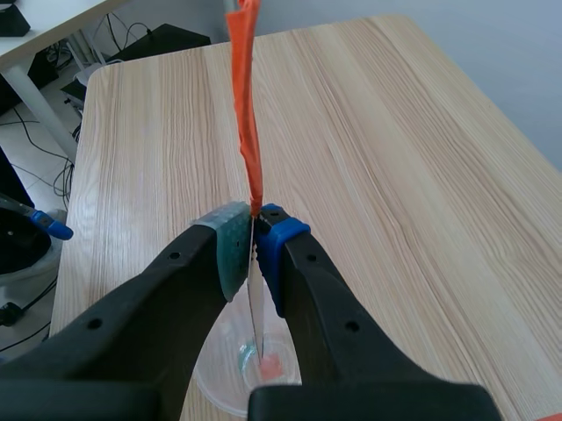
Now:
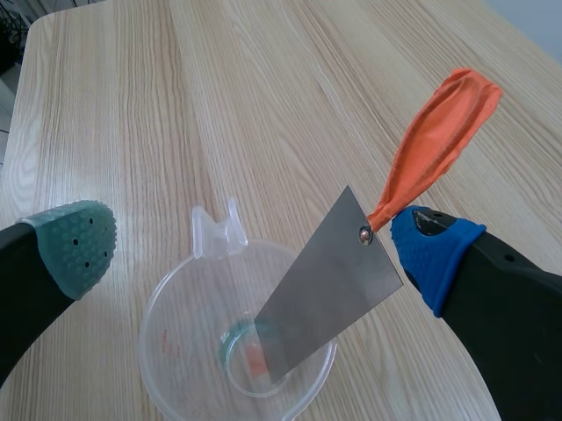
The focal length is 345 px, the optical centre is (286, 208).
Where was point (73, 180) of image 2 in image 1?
[126, 214]
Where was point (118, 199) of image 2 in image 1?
[161, 233]
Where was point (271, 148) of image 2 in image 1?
[286, 199]
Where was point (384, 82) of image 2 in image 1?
[380, 147]
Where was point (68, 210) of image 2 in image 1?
moved
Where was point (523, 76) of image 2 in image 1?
[495, 150]
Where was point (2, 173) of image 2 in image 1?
[69, 204]
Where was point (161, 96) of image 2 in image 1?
[197, 146]
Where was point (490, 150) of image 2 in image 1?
[461, 212]
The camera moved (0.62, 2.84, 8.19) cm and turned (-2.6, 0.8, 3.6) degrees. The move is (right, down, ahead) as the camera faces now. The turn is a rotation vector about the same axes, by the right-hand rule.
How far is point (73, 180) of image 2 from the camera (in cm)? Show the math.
Same point in image 1: (126, 214)
Lens distortion: small
With the camera's turn undone = (126, 214) rotated by (2.6, -0.8, -3.6) degrees = (120, 209)
Disparity in x = 120 - 73 = 47 px
Pixels from centre = 120 - 286 = -166 px
Depth = (focal length * move right - pixels from centre * move ahead) / disparity = (345 * 0.62 - (-166) * 8.19) / 47 = (213.9 - (-1359.54)) / 47 = 1573.44 / 47 = 33.5 cm
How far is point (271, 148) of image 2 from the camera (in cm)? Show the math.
Same point in image 1: (286, 199)
Lens distortion: small
With the camera's turn undone = (286, 199) rotated by (2.6, -0.8, -3.6) degrees = (280, 183)
Disparity in y = 183 - 148 = 35 px
Pixels from centre = 183 - 208 = -25 px
Depth = (focal length * move down - pixels from centre * move ahead) / disparity = (345 * 2.84 - (-25) * 8.19) / 35 = (979.8 - (-204.75)) / 35 = 1184.55 / 35 = 33.8 cm
